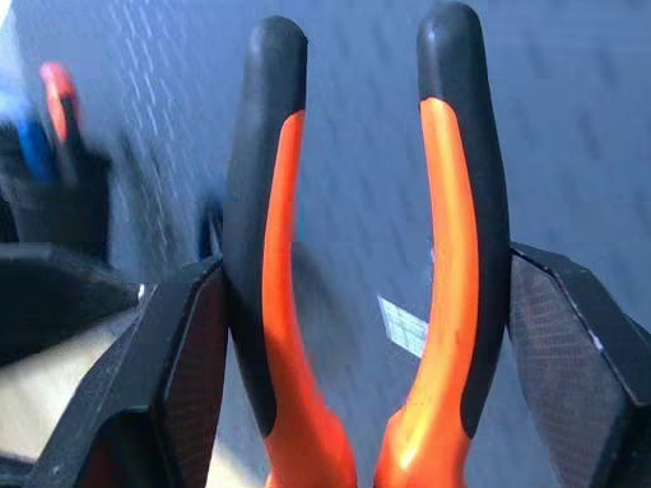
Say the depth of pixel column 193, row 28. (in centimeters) 32 cm.
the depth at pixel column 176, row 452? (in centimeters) 7 cm.
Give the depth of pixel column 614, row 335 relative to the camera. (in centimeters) 7 cm.
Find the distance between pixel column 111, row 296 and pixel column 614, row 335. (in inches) 5 in.
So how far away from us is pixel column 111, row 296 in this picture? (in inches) 6 in.
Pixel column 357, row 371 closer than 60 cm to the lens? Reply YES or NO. YES.
